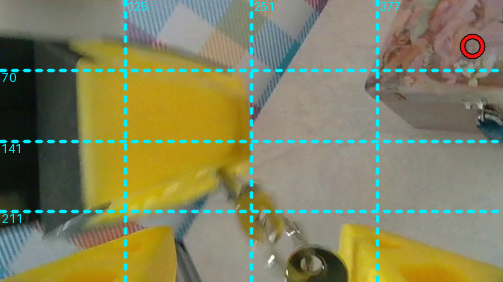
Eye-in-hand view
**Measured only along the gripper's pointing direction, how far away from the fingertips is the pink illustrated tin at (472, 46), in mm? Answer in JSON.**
{"estimate_mm": 254}

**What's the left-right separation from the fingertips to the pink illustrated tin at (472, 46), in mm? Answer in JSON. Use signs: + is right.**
{"right_mm": 198}

